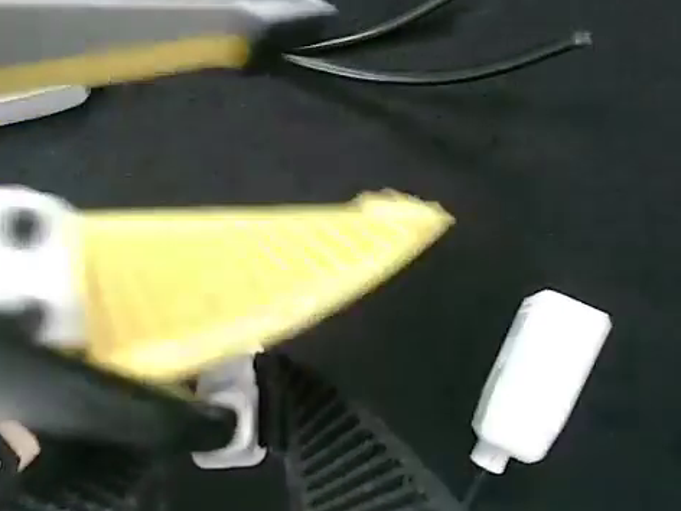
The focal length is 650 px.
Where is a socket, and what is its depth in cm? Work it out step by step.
Pixel: (537, 371)
Opposite edges: (493, 474), (574, 298)
Apparent span = √((574 − 493)² + (474 − 298)²) = 194 px
Real span ≈ 6.0 cm
Distance = focal length × real span / apparent span = 650 × 6.0 / 194 = 20.1 cm
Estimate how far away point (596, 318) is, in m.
0.19
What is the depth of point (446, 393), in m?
0.22
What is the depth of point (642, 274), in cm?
22.2
